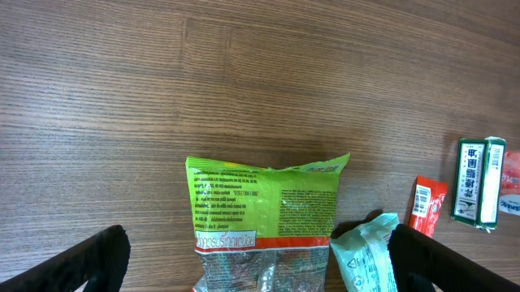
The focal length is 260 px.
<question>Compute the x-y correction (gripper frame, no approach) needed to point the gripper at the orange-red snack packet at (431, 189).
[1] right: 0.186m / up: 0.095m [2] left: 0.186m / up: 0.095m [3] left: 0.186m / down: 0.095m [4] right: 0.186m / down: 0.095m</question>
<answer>[4]</answer>
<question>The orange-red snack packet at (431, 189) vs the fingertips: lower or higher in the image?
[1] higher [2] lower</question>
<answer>[1]</answer>
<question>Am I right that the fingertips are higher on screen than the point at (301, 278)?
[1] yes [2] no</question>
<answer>[1]</answer>
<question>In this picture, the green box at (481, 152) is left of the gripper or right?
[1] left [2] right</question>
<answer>[2]</answer>
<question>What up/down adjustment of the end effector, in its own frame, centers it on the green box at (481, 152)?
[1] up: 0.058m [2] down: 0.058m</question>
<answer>[2]</answer>
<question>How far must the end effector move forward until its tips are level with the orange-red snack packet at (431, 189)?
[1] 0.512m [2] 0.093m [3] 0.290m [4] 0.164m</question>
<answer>[4]</answer>
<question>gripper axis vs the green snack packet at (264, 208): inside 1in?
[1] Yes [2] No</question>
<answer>[2]</answer>
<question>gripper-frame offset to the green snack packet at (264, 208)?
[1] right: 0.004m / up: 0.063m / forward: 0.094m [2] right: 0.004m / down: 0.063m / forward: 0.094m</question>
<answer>[2]</answer>
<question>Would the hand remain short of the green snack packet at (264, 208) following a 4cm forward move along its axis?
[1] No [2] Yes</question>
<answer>[2]</answer>
